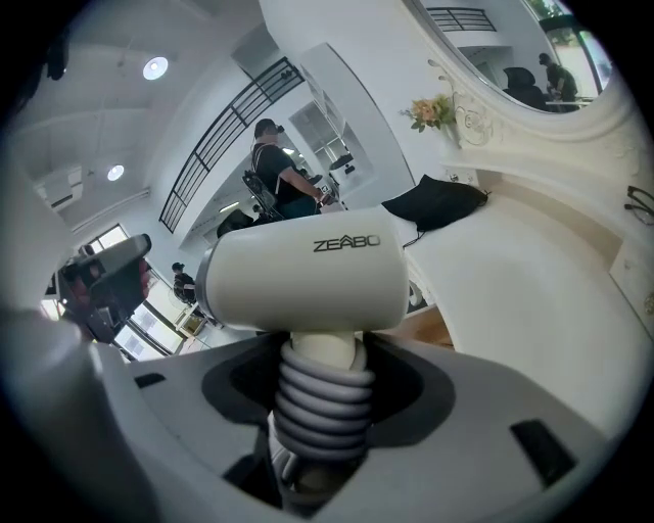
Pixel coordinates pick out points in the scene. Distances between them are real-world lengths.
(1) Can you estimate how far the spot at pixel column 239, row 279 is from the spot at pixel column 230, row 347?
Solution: 0.034 m.
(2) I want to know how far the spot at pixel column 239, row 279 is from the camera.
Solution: 0.071 m.
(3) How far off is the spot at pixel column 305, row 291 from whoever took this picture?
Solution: 0.067 m.
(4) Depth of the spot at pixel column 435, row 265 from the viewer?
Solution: 0.263 m.
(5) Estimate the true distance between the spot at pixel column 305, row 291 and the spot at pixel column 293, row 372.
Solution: 0.043 m.
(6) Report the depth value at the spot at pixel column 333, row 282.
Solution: 0.065 m.
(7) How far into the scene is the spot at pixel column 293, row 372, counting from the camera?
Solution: 0.066 m.
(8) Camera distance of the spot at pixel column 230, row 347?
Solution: 0.060 m.
